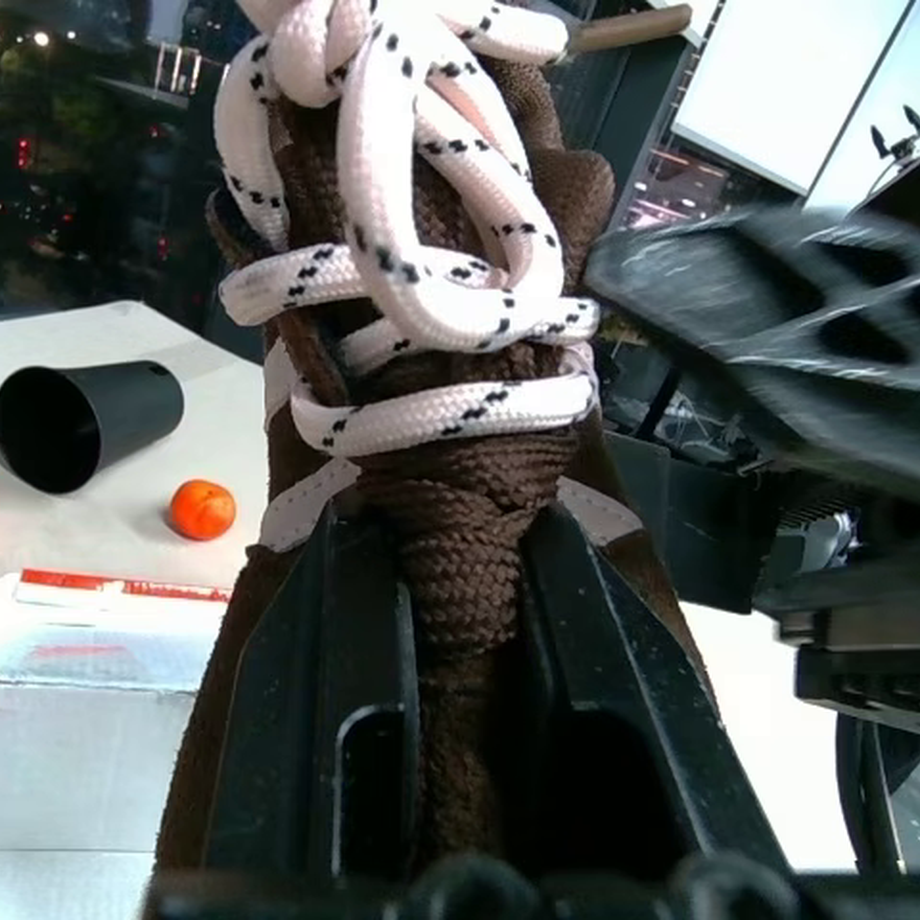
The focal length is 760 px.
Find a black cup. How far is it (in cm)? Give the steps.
Pixel: (62, 445)
Opposite edges: (86, 369), (91, 478)
Size in the image = √((91 - 86)² + (478 - 369)²) = 109 px
True size ≈ 7.4 cm
Distance = focal length · true size / size in the image = 760 · 7.4 / 109 = 51.6 cm
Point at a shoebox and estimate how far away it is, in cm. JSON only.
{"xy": [54, 775], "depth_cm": 26.0}
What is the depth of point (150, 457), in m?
0.57
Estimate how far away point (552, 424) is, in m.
0.07
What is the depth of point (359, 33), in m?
0.07
